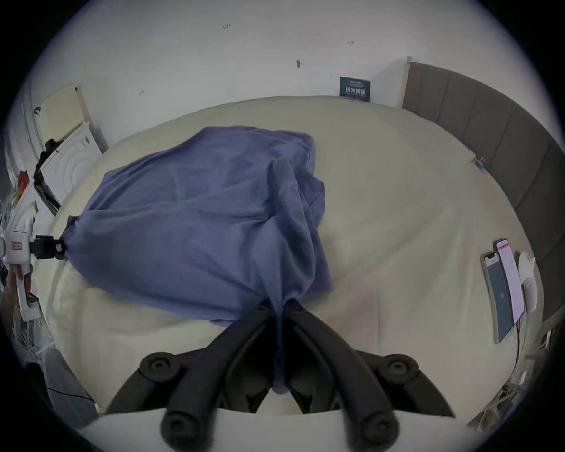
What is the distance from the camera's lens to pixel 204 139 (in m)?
0.273

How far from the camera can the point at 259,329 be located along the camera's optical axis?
0.237 ft

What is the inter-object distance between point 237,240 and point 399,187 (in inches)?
8.97

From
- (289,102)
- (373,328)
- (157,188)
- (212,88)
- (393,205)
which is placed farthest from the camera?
(212,88)

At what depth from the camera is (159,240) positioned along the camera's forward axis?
0.154 m

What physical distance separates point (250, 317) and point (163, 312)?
0.115 metres

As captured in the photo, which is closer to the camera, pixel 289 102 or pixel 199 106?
pixel 289 102

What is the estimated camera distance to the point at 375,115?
0.431 metres

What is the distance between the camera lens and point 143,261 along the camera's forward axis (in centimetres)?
14.0

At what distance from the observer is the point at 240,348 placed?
5.7cm

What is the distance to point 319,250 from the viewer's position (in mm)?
146

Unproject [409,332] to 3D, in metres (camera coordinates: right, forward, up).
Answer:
(0.115, 0.102, -0.095)

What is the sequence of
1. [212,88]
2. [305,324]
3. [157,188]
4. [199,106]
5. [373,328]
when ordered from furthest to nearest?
1. [199,106]
2. [212,88]
3. [157,188]
4. [373,328]
5. [305,324]

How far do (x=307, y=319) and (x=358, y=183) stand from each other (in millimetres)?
191

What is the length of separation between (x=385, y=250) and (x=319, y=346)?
13.1 centimetres

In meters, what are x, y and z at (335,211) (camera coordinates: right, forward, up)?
(0.061, 0.183, 0.017)

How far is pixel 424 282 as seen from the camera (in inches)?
4.88

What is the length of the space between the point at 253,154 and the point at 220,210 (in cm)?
11.4

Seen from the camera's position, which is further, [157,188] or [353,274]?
[157,188]

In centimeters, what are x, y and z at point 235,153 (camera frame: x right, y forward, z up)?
(-7.3, 23.9, 11.3)

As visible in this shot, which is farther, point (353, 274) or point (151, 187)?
point (151, 187)

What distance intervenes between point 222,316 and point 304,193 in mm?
151

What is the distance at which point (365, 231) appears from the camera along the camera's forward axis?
0.165 meters
